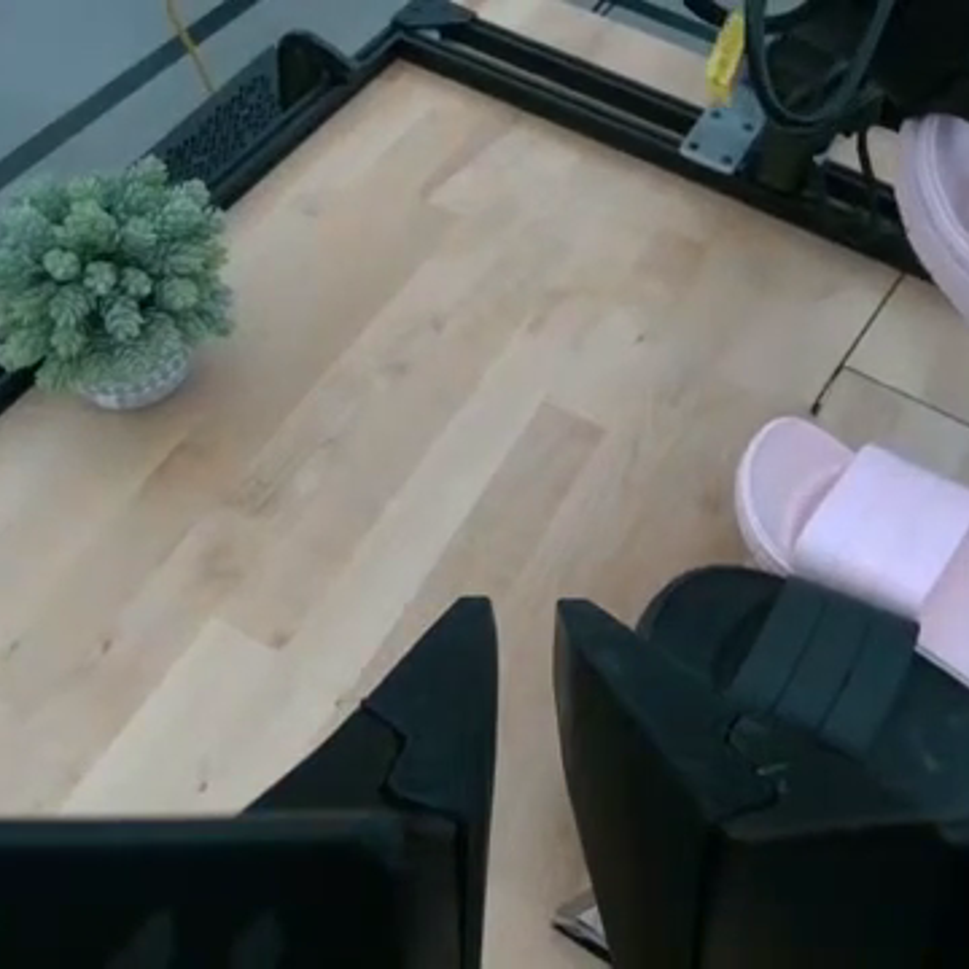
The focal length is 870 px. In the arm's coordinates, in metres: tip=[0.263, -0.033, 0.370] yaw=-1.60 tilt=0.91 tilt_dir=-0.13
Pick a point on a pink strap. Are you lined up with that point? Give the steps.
Pink strap: at (892, 523)
Where the gripper would land, going straight down: (384, 932)
Offset right in the image ≈ 0.263 m
Offset up in the image ≈ 0.193 m
Image right, in the arm's axes = (cos(yaw), sin(yaw)) = (cos(-1.60), sin(-1.60)) = (-0.029, -1.000)
Image up, in the arm's axes = (-sin(yaw), cos(yaw)) = (1.000, -0.029)
Move = offset right × image right + offset up × image up = 0.263 × (-0.029, -1.000) + 0.193 × (1.000, -0.029) = (0.185, -0.269) m
Goal = tip + move = (0.263, -0.033) + (0.185, -0.269) = (0.448, -0.302) m
Distance to move = √(0.185² + (-0.269)²) = 0.326 m
Lined up (within 0.02 m)? 0.326 ≥ 0.02, so no
